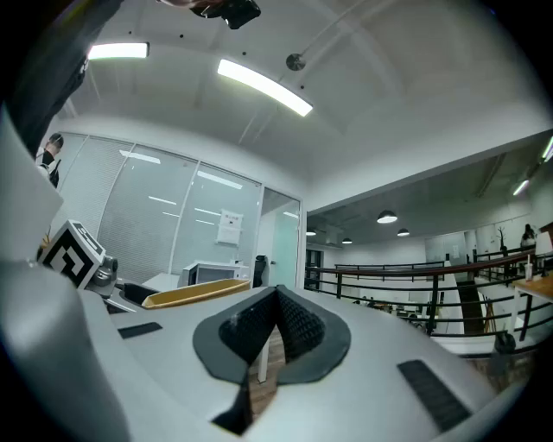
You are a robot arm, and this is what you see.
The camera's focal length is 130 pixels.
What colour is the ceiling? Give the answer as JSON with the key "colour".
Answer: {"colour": "white"}
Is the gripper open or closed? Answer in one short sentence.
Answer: The gripper is open.
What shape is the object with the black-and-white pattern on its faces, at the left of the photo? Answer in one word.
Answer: Cube
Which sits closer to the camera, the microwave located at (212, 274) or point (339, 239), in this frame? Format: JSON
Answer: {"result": "microwave located at (212, 274)"}
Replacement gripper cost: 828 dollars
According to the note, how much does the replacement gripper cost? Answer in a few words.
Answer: 828 dollars
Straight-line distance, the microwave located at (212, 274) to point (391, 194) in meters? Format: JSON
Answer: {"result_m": 4.71}
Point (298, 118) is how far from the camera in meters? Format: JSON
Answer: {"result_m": 2.11}
